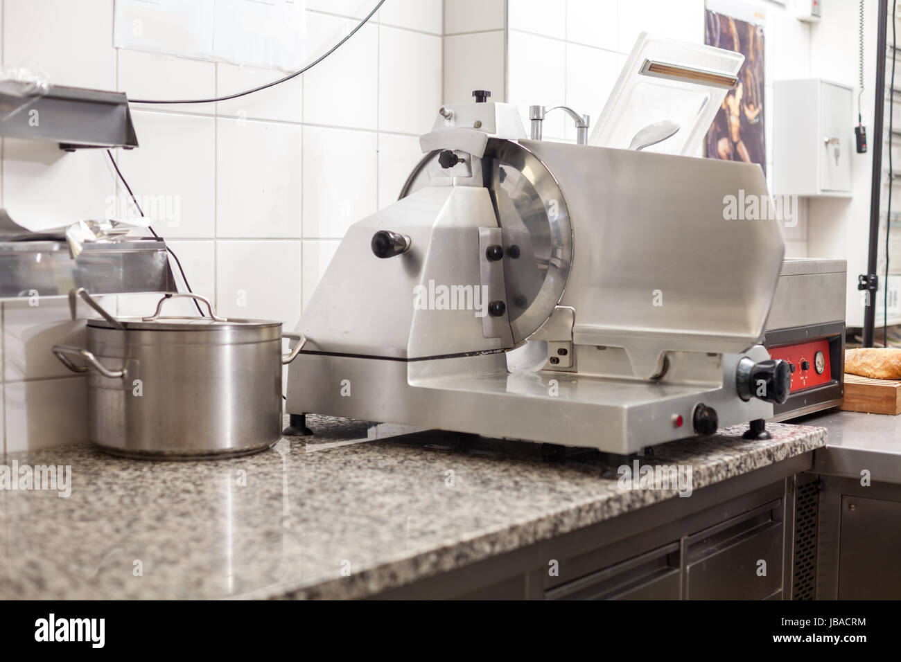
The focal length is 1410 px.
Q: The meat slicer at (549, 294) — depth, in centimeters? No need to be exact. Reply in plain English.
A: The distance from the camera to the meat slicer at (549, 294) is 186 cm.
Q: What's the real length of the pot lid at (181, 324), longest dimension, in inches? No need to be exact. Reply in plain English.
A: In the real world, the longest dimension of the pot lid at (181, 324) is about 9 in.
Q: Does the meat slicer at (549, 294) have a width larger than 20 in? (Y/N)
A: Y
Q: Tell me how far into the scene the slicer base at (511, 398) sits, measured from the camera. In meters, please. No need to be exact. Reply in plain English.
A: The depth of the slicer base at (511, 398) is 1.72 m.
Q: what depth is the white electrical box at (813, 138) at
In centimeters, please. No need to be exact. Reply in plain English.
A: The white electrical box at (813, 138) appears at a camera distance of 314 cm.
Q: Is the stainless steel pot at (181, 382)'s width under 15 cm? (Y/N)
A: N
